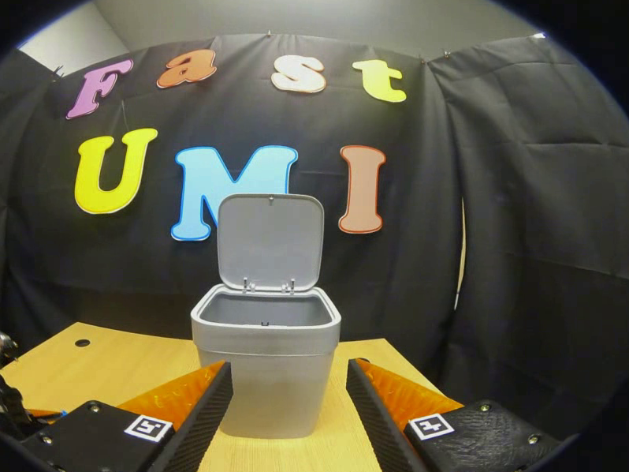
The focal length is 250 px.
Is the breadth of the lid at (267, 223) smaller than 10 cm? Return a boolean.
false
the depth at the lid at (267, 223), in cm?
approx. 42.4 cm
